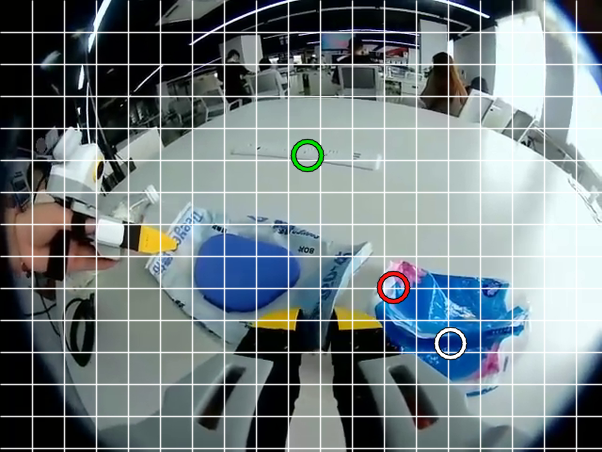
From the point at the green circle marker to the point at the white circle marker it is 32.8 cm.
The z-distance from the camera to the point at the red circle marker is 13.5 cm.
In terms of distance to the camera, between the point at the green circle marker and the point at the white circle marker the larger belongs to the point at the green circle marker.
